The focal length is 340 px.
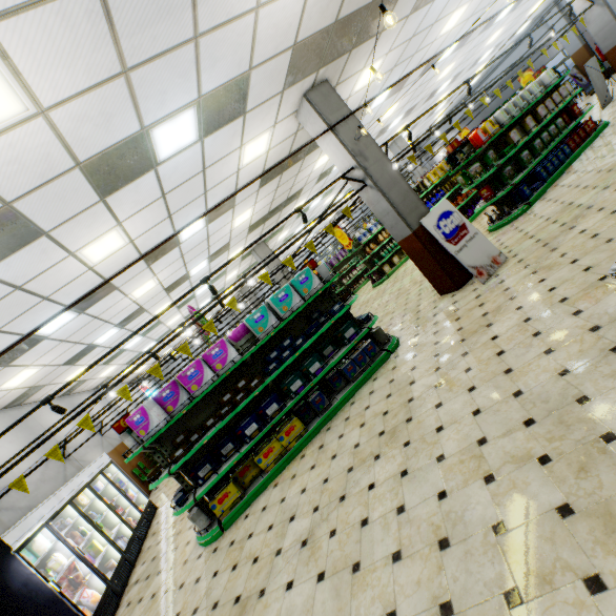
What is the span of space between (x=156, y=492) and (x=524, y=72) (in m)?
20.8

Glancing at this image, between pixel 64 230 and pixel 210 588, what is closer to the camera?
pixel 210 588

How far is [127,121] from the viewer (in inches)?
163

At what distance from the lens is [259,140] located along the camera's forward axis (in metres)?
6.99

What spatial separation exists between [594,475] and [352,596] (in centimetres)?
204

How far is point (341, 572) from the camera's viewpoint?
2957 millimetres

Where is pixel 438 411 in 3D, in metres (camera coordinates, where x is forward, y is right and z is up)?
(3.93, 1.56, -1.24)

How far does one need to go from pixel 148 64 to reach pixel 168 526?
885 cm

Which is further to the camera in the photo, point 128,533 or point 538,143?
point 538,143

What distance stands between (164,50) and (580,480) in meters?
5.33

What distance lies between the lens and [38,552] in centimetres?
567

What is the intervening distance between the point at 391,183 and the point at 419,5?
3.79m

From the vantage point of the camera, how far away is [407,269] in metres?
13.4

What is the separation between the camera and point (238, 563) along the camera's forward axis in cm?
430

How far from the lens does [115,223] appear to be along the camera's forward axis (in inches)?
226

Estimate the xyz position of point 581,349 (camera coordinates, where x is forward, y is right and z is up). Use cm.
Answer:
(311, 261, -40)

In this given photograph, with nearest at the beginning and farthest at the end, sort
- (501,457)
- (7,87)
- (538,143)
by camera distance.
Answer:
(501,457) < (7,87) < (538,143)

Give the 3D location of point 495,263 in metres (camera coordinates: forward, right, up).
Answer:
(6.43, 3.63, 0.86)

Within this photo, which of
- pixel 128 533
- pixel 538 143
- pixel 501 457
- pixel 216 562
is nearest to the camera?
pixel 501 457

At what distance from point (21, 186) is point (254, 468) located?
5.18m

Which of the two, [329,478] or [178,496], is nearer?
[329,478]

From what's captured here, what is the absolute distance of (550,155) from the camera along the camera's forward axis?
362 inches

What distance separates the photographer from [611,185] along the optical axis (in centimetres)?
584
